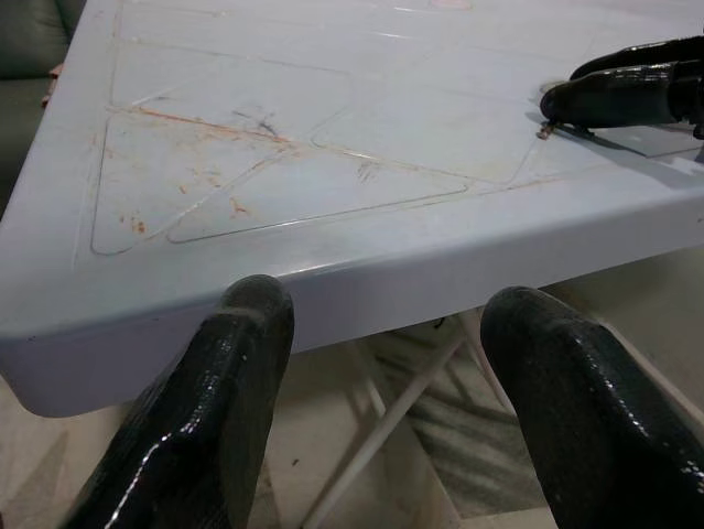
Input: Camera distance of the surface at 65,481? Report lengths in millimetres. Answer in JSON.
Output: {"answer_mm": 817}
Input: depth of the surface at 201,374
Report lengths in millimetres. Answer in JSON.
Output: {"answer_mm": 64}
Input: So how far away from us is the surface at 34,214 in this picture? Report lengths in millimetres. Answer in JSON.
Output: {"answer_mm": 186}
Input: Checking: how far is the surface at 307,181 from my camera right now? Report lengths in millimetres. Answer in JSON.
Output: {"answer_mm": 213}
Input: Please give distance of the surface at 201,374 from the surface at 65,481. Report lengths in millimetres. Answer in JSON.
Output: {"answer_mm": 978}
